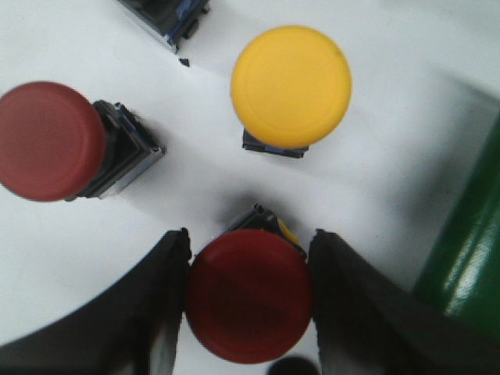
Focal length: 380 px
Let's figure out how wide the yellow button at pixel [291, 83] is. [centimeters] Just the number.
3.8

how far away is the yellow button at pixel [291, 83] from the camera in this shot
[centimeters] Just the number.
12.0

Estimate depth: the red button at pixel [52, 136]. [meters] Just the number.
0.122

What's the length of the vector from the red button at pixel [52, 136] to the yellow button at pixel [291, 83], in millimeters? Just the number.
77

